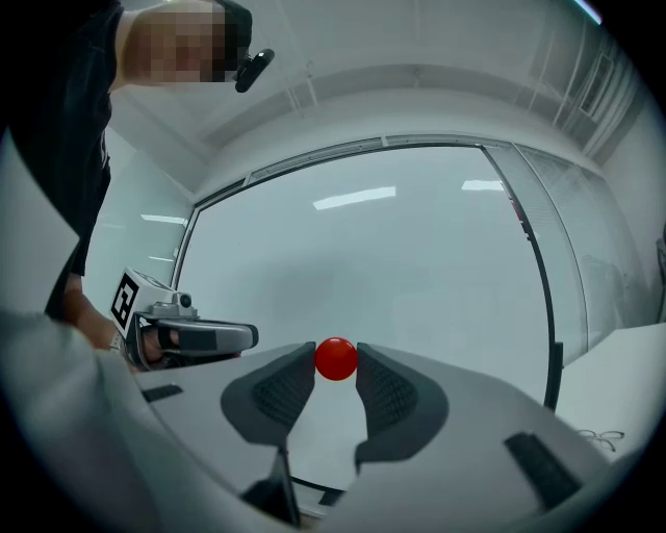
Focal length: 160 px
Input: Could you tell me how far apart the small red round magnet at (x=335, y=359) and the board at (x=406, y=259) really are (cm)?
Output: My estimate is 24.5 centimetres.
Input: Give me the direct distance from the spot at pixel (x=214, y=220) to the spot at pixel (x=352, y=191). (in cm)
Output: Straight line: 56.9 centimetres.
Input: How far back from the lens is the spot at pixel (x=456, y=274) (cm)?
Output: Somewhere near 25.3 centimetres.
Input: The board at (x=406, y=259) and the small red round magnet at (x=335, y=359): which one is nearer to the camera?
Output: That's the small red round magnet.
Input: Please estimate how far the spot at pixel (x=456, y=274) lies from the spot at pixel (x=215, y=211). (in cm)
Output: Best guess: 84.5 centimetres.
